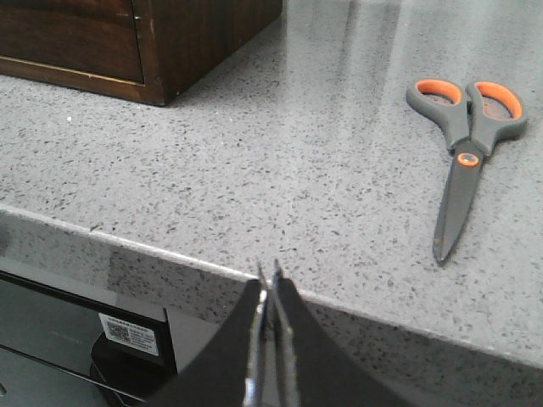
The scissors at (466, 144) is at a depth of 251 mm.
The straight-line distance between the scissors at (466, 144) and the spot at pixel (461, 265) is 93 mm.
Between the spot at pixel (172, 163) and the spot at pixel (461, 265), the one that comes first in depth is the spot at pixel (461, 265).
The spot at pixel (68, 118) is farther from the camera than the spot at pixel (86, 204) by 65 mm.
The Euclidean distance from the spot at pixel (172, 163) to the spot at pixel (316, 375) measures 189 mm.
